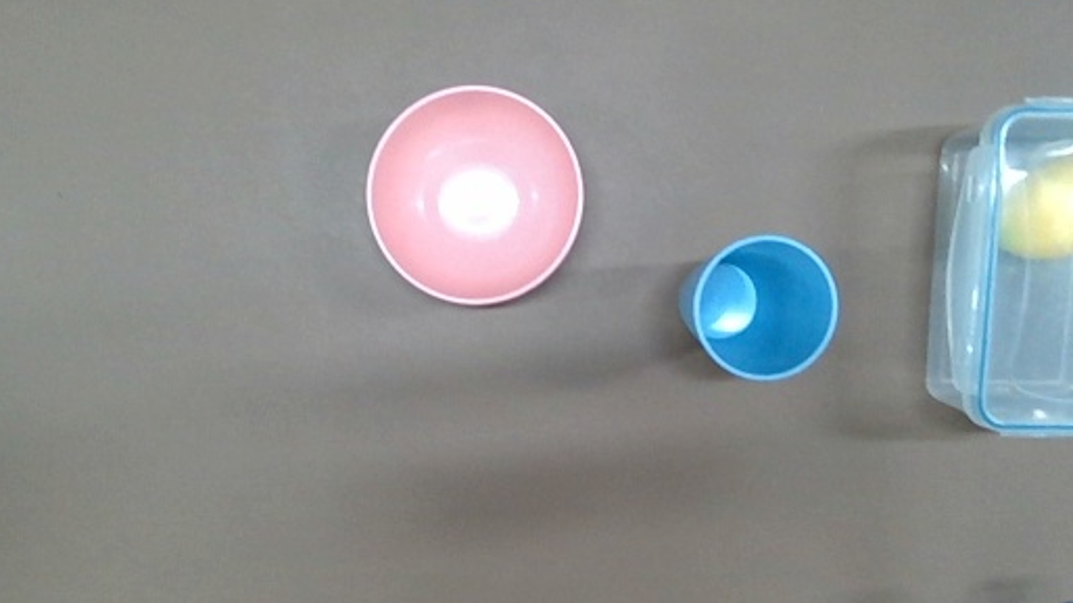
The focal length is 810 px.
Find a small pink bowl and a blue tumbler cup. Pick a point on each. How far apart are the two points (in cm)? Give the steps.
Small pink bowl: at (474, 195), depth ~ 54.7 cm
Blue tumbler cup: at (762, 309), depth ~ 55.3 cm
Offset in the image plane ~ 21.1 cm
Depth offset = 55.3 - 54.7 = 0.6 cm
Distance = sqrt(offset in the image plane**2 + depth offset**2) = sqrt(21.1**2 + 0.6**2) = 21.1 cm
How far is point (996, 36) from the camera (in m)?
0.555
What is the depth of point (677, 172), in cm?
56.0
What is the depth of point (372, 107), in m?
0.553
